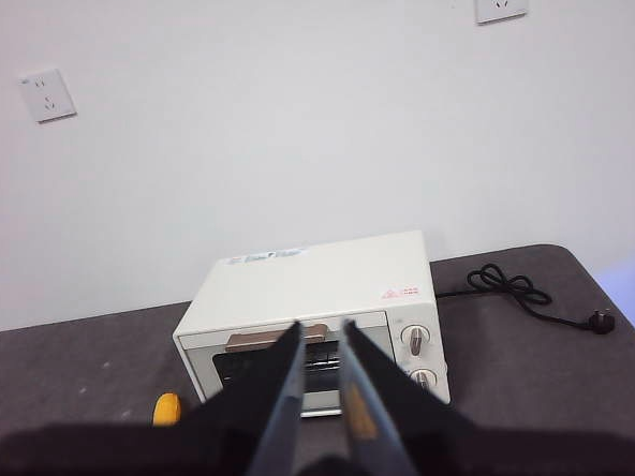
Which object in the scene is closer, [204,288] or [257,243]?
[204,288]

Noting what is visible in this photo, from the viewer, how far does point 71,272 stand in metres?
1.14

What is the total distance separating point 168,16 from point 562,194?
84.4 centimetres

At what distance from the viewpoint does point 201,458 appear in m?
0.05

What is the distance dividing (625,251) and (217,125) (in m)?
0.91

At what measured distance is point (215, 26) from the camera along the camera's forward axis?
89.2cm

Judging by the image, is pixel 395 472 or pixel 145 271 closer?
pixel 395 472

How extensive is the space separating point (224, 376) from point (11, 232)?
716 millimetres

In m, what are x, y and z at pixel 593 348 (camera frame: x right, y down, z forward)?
(0.428, 0.172, 0.745)

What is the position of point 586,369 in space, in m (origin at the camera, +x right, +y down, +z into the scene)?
(0.397, 0.195, 0.711)

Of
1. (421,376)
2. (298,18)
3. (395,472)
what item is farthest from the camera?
(298,18)

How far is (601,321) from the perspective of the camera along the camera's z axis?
0.77 meters

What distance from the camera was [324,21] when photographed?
881 mm

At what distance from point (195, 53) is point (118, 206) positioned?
374mm

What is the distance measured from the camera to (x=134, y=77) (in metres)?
0.94

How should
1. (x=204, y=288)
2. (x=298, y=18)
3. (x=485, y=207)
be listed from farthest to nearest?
(x=485, y=207), (x=298, y=18), (x=204, y=288)

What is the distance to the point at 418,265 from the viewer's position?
26.82 inches

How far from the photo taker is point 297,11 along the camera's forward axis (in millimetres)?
875

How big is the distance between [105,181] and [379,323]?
70.8cm

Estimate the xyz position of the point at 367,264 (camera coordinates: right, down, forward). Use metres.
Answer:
(0.074, 0.039, 0.716)

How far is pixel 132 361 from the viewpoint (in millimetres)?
973

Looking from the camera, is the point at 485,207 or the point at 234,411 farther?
the point at 485,207

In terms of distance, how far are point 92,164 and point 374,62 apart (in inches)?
24.06
